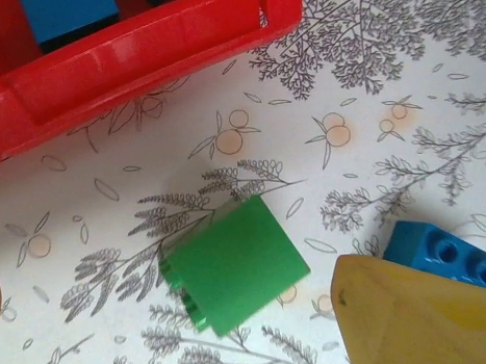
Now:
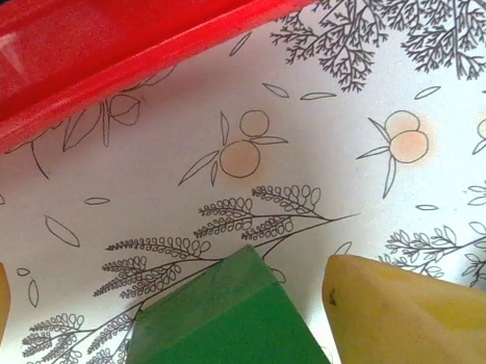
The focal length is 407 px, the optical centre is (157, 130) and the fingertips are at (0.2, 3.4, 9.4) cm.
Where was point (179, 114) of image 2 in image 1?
[189, 111]
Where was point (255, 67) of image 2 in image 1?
[239, 82]
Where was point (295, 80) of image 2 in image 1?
[265, 91]
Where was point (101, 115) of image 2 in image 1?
[136, 111]
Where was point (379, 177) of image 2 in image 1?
[319, 155]
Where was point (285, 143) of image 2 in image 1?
[259, 132]
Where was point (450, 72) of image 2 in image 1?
[361, 89]
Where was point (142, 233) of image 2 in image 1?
[162, 191]
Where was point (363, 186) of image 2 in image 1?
[310, 161]
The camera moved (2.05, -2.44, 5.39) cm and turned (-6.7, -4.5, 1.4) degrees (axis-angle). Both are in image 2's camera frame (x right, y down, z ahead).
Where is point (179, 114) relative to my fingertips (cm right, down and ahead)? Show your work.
Match in image 1: (189, 111)
Lens distortion: small
With the camera's turn undone = (189, 111) rotated by (6.7, 4.5, -1.4) degrees = (221, 61)
Disparity in y = 61 - 114 = -53 px
Pixels from centre = 61 - 130 = -69 px
Depth = (focal length · move down - pixels from centre · move ahead) / disparity = (407 · (-2.44) - (-69) · 5.39) / (-53) = (-993.08 - (-371.91)) / (-53) = -621.17 / (-53) = 11.7 cm
Right of the camera = (x - centre x) · depth / focal length = (179 - 157) · 11.7 / 407 = 0.6 cm
Down from the camera = (y - centre y) · depth / focal length = (114 - 130) · 11.7 / 407 = -0.5 cm
From the fingertips = (right, down, depth) - fingertips = (0.6, -0.5, 11.7) - (0.2, 3.4, 9.4) = (0.4, -3.9, 2.3) cm
Between the fingers? no
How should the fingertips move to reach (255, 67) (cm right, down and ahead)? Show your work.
Match in image 1: (239, 82)
Lens distortion: small
With the camera's turn undone = (239, 82) rotated by (6.7, 4.5, -1.4) degrees = (273, 29)
Disparity in y = 29 - 67 = -38 px
Pixels from centre = 29 - 130 = -101 px
Depth = (focal length · move down - pixels from centre · move ahead) / disparity = (407 · (-2.44) - (-101) · 5.39) / (-38) = (-993.08 - (-544.39)) / (-38) = -448.69 / (-38) = 11.8 cm
Right of the camera = (x - centre x) · depth / focal length = (255 - 157) · 11.8 / 407 = 2.8 cm
Down from the camera = (y - centre y) · depth / focal length = (67 - 130) · 11.8 / 407 = -1.8 cm
From the fingertips = (right, down, depth) - fingertips = (2.8, -1.8, 11.8) - (0.2, 3.4, 9.4) = (2.6, -5.2, 2.4) cm
Between the fingers? no
